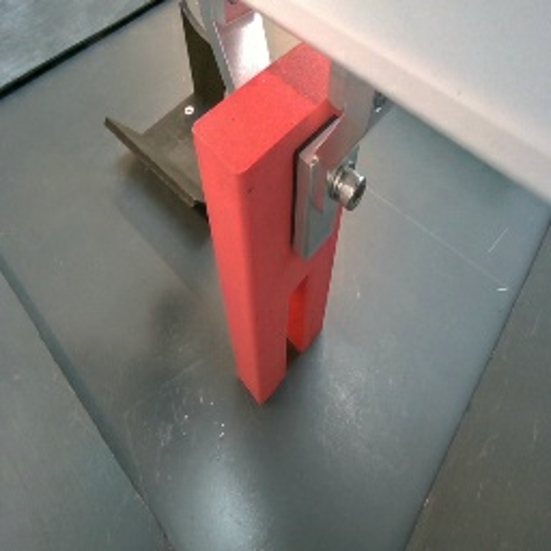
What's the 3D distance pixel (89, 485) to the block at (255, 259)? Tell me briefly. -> Around 136 mm, point to point.
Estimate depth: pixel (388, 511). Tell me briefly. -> It's 191 mm away.
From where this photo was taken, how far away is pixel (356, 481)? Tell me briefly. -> That's 198 mm.
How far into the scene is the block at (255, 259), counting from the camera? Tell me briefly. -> Somewhere near 129 mm.
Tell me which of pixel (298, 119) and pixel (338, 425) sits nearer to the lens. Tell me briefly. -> Pixel (298, 119) is in front.
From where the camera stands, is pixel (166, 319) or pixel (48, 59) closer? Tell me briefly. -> That's pixel (166, 319).
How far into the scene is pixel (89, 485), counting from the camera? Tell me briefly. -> 178 mm or so.
